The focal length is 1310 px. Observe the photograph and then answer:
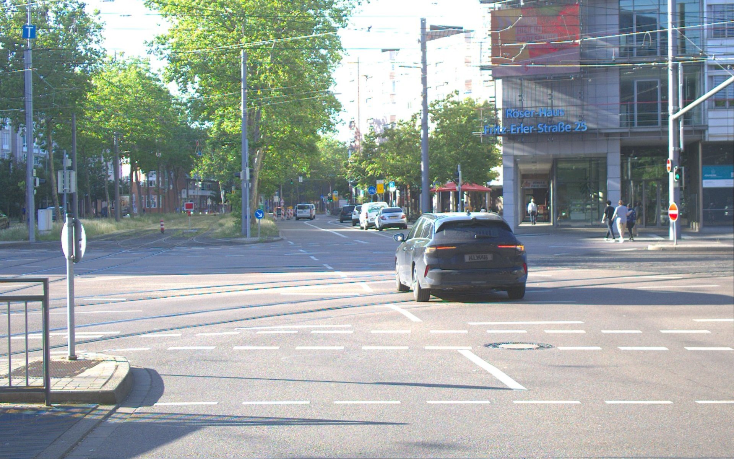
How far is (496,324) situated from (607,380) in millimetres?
5309

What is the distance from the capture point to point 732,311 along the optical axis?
61.2 feet

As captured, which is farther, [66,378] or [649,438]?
[66,378]

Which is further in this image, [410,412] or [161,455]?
[410,412]

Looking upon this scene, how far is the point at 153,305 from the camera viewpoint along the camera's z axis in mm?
20804

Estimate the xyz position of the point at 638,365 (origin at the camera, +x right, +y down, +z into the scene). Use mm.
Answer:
(2656, 1358, 12706)

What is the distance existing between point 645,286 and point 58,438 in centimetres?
1714

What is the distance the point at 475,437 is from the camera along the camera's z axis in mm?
8740

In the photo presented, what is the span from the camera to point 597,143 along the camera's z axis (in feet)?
207

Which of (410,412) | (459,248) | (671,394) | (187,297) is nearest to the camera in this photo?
(410,412)

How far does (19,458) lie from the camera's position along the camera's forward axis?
800cm

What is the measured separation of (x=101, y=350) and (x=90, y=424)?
5.26 meters

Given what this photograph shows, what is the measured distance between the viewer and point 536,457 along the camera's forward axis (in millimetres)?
8190

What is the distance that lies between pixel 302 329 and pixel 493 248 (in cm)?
441

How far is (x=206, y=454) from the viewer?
8212 millimetres

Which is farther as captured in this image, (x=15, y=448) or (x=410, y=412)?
(x=410, y=412)

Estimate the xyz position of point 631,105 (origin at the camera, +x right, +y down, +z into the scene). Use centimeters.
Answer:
(1274, -565, 6253)

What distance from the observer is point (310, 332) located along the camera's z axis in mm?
16109

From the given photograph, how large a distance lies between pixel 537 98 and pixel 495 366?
52.5 meters

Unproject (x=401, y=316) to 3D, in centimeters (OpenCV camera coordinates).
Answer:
(52, 127, 1831)

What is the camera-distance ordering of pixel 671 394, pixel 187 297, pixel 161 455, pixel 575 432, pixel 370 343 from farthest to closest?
pixel 187 297
pixel 370 343
pixel 671 394
pixel 575 432
pixel 161 455

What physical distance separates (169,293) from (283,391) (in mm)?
13360

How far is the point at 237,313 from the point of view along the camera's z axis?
19.3m
